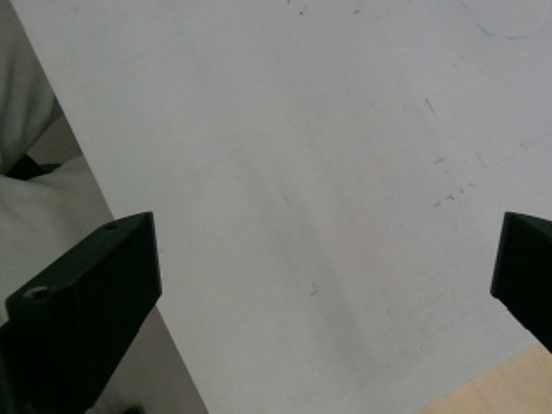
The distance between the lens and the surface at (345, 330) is 10.0 in.
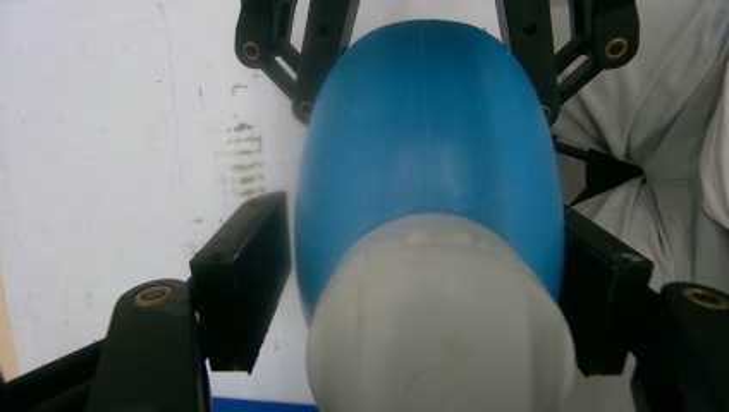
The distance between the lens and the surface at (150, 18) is 12.4 in.
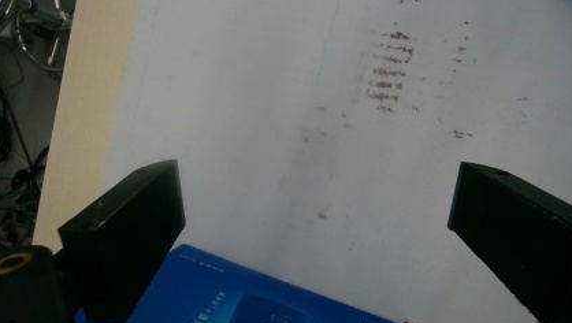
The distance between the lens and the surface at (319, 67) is 11.1 in.
